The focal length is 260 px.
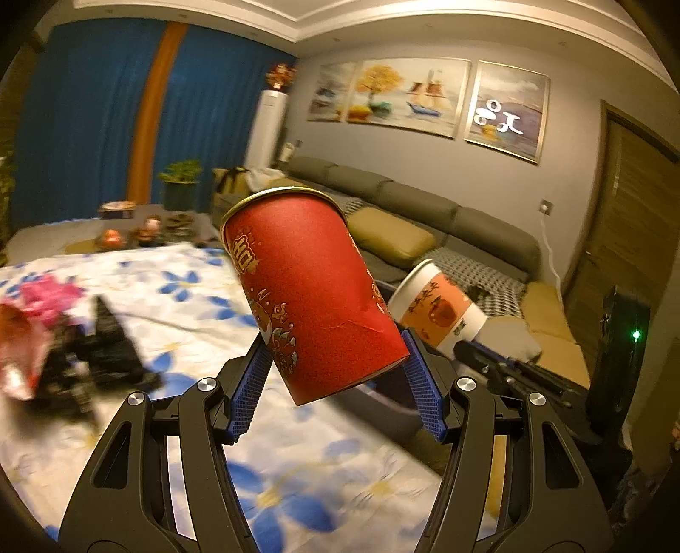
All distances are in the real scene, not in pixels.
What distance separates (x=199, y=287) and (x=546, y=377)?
49.0 cm

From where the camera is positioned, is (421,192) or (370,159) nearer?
(421,192)

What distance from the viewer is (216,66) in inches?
83.56

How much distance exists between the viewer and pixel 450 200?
1686 mm

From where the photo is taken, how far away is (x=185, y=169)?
112.3 cm

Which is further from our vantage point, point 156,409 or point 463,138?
point 463,138

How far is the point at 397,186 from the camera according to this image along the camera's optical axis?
1929mm

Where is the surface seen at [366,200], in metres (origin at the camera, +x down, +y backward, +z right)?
(-0.579, -2.080, 0.247)

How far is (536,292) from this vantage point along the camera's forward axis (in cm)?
113.5

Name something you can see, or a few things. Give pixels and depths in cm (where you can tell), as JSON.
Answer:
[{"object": "crumpled black bag", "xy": [107, 357]}, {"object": "white-and-orange cup", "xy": [437, 306], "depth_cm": 20.7}, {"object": "red cup", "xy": [310, 289], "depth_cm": 8.8}]

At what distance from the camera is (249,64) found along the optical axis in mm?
2387

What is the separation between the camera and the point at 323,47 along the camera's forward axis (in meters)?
2.34

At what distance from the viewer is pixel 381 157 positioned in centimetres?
216.7

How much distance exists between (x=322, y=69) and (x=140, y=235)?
2.88 meters

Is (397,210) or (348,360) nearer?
(348,360)

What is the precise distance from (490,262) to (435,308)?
1565mm

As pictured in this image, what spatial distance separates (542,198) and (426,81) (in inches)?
53.89

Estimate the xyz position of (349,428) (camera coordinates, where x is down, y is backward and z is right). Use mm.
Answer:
(166, -236, 13)
